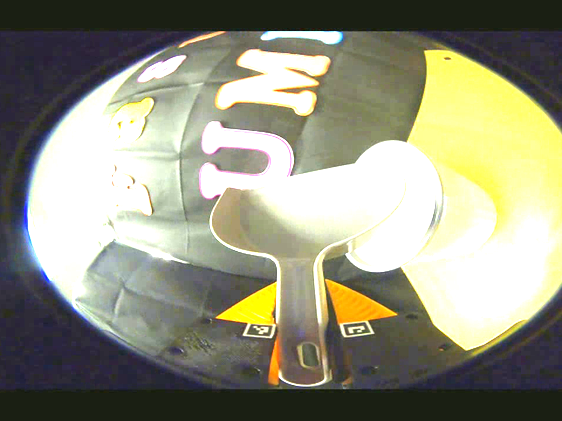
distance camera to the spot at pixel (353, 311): 8.0 centimeters
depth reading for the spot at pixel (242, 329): 6.6 centimeters
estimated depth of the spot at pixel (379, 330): 5.6 centimeters
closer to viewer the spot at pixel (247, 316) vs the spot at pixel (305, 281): the spot at pixel (247, 316)
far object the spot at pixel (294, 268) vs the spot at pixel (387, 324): the spot at pixel (294, 268)
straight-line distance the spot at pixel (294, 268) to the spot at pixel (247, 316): 4.7 centimeters
